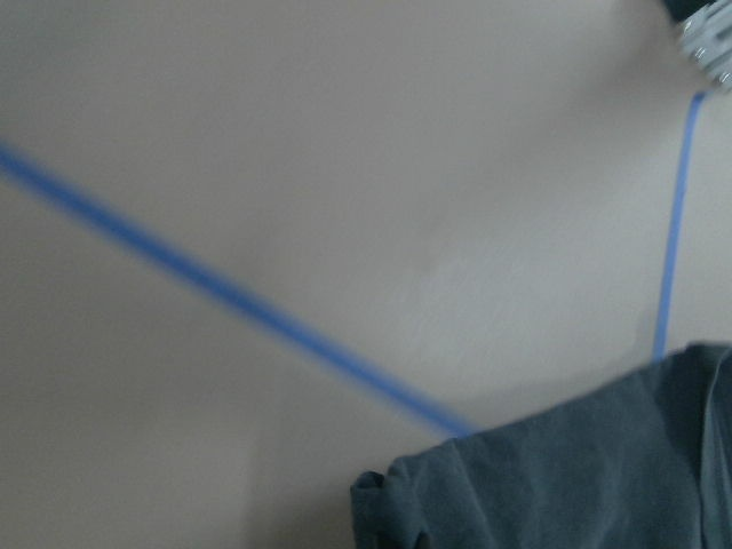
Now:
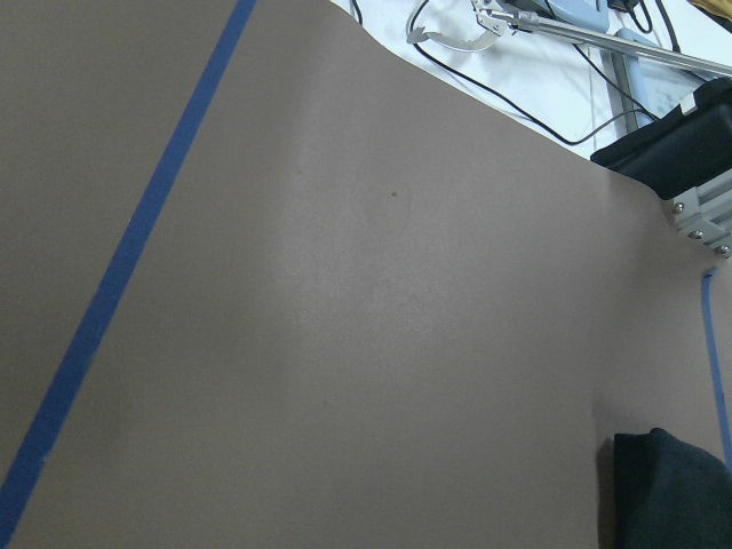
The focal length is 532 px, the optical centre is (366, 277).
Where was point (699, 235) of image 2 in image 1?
[700, 55]
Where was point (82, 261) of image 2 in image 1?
out of view
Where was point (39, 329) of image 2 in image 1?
out of view
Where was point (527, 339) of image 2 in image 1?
[495, 61]
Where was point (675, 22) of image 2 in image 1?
out of view
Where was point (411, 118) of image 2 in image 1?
out of view
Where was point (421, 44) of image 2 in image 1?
out of view
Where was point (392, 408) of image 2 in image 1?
[349, 50]
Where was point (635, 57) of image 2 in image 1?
out of view
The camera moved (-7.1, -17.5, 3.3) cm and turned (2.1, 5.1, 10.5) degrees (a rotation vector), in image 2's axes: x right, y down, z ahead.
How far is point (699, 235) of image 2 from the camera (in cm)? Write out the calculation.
Match in image 1: (700, 55)
Lens distortion: small
Without the rotation = (700, 55) rotated by (-2.1, -5.1, -10.5) degrees = (592, 38)
Shift in y = 38 - 235 = -197 px
Pixels from centre = 38 - 277 = -239 px
Depth = (focal length · move down - pixels from centre · move ahead) / shift = (532 · (-17.5) - (-239) · 3.3) / (-197) = (-9310 - (-788.7)) / (-197) = -8521.3 / (-197) = 43.3 cm
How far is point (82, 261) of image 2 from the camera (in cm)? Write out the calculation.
Match in image 1: out of view, so can't triangulate
Depth ≈ 22.8 cm
